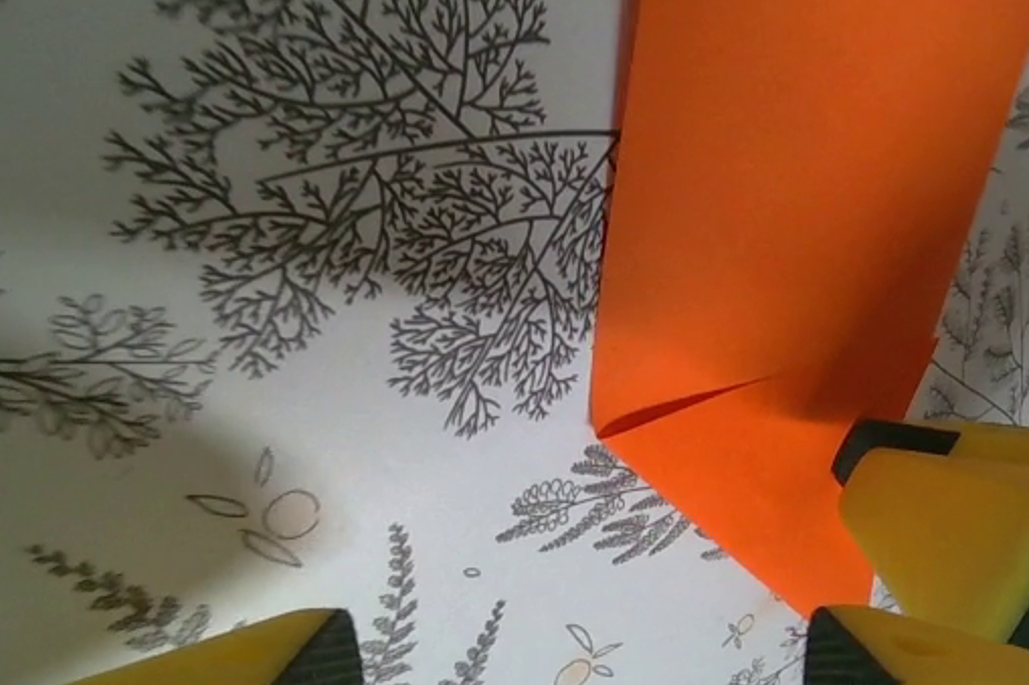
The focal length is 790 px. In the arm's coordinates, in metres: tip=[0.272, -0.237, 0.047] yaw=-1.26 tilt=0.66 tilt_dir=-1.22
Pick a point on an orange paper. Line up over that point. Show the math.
Orange paper: pixel (835, 25)
Where the gripper would land: (446, 516)
Gap right in the image: about 0.073 m
Gap up in the image: about 0.066 m
Image right, in the arm's axes = (cos(yaw), sin(yaw)) = (cos(-1.26), sin(-1.26)) = (0.306, -0.952)
Image up, in the arm's axes = (-sin(yaw), cos(yaw)) = (0.952, 0.306)
Move = gap right * image right + gap up * image up = 0.073 * (0.306, -0.952) + 0.066 * (0.952, 0.306) = (0.085, -0.049) m
Goal = tip + move = (0.272, -0.237) + (0.085, -0.049) = (0.357, -0.286) m
Distance to move = sqrt(0.085^2 + (-0.049)^2) = 0.098 m
Lined up to begin with (within 0.02 m)? 0.098 >= 0.02, so no
